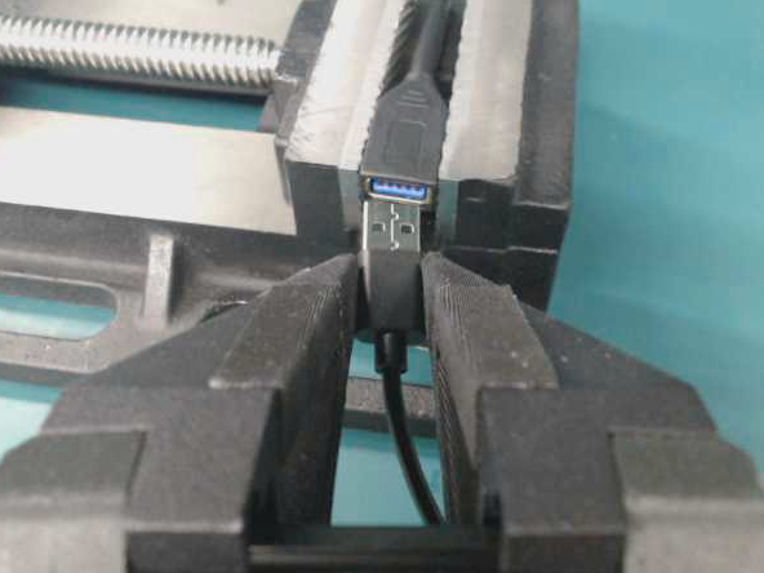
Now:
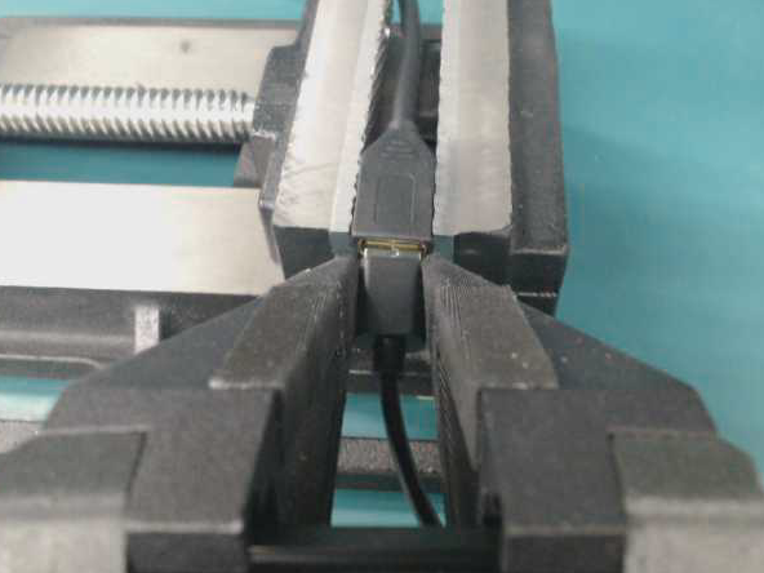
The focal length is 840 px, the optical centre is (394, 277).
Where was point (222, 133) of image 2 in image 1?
[247, 78]
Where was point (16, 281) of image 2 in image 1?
[40, 202]
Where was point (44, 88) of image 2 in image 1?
[81, 24]
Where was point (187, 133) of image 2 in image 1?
[214, 76]
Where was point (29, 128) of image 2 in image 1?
[65, 61]
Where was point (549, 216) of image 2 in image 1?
[554, 173]
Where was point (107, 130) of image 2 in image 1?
[139, 69]
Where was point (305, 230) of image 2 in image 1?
[315, 166]
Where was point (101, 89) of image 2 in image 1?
[135, 29]
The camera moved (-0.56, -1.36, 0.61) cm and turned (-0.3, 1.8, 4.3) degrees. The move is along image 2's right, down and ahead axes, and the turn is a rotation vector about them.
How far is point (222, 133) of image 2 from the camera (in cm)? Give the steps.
Match in image 1: (247, 78)
Lens distortion: small
Without the rotation = (247, 78) rotated by (0.3, -1.8, -4.3) degrees = (205, 85)
Parallax in y = 85 − 133 = -48 px
Pixels from centre = 85 − 277 = -192 px
Depth = (focal length × move down − pixels from centre × move ahead) / parallax = (840 × (-1.36) − (-192) × 0.61) / (-48) = (-1142.4 − (-117.12)) / (-48) = -1025.28 / (-48) = 21.4 cm
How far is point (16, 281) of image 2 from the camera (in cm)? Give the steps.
Match in image 1: (40, 202)
Lens distortion: small
Without the rotation = (40, 202) rotated by (0.3, -1.8, -4.3) degrees = (3, 225)
Parallax in y = 225 − 281 = -56 px
Pixels from centre = 225 − 277 = -52 px
Depth = (focal length × move down − pixels from centre × move ahead) / parallax = (840 × (-1.36) − (-52) × 0.61) / (-56) = (-1142.4 − (-31.72)) / (-56) = -1110.68 / (-56) = 19.8 cm
